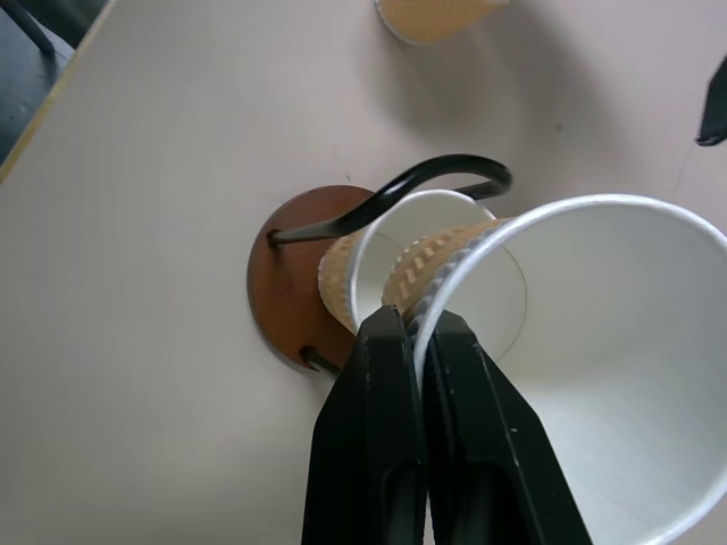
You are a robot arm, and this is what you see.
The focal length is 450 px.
(1) How far does the camera sit from the spot at pixel x=551, y=209?
Solution: 74 millimetres
(2) How far does the camera sit from the spot at pixel x=301, y=202?
Solution: 245 millimetres
(3) How far does the camera sit from the spot at pixel x=272, y=169?
Solution: 245 millimetres
(4) How far does the camera sit from the spot at pixel x=378, y=325?
Solution: 79 millimetres
(5) How far does the camera sit from the spot at pixel x=255, y=110?
Solution: 240 millimetres
